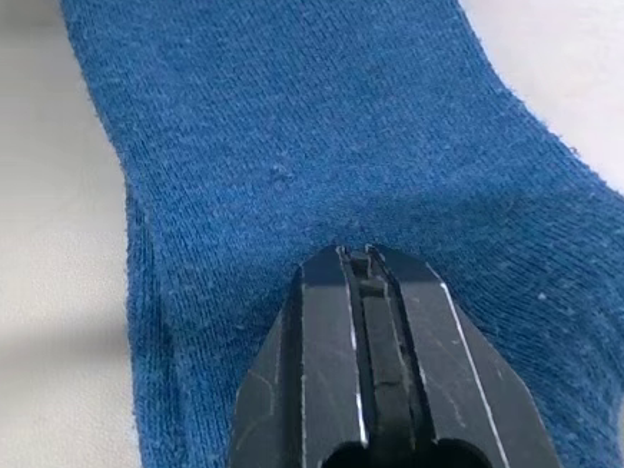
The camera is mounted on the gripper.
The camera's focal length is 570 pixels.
* **the spot at pixel (564,312) distance to camera:** 9 centimeters.
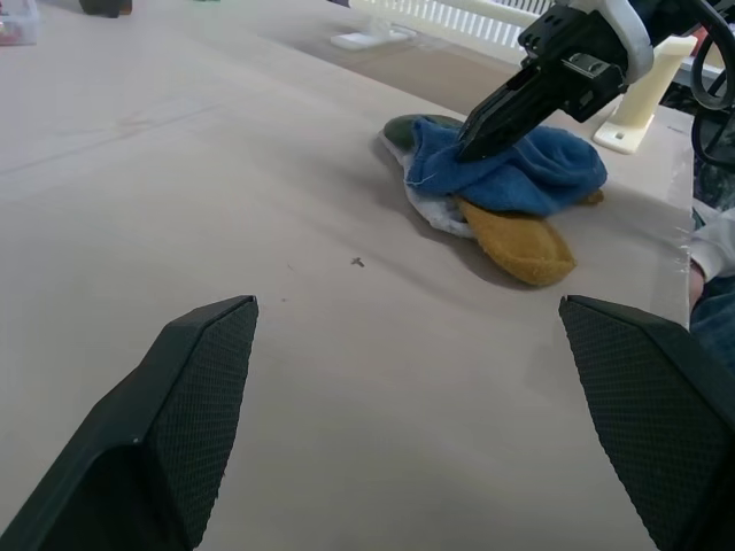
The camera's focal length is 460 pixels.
* **the spot at pixel (614,117) distance to camera:** 52 centimeters.
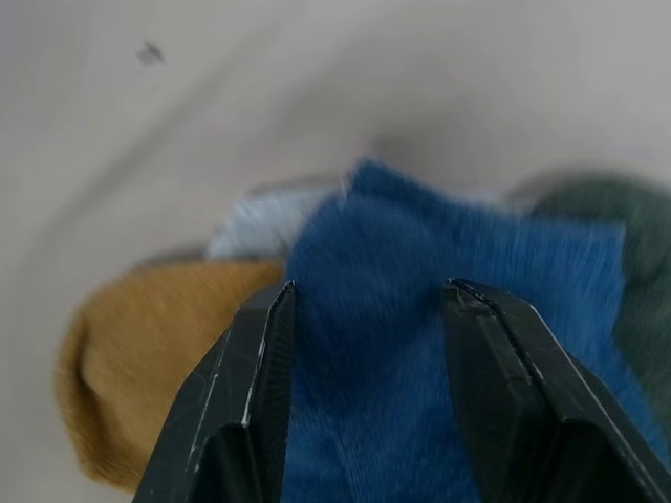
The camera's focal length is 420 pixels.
* **the spot at pixel (500,272) distance to camera:** 10 centimeters.
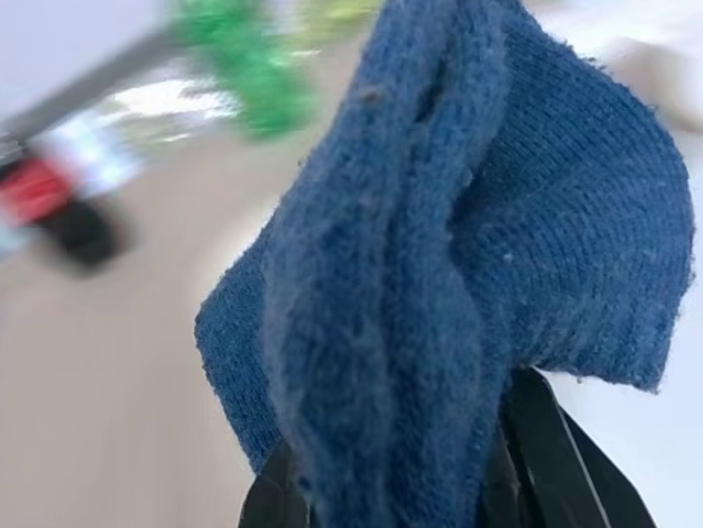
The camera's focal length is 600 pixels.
* **the spot at pixel (510,123) distance to camera:** 8 centimeters.
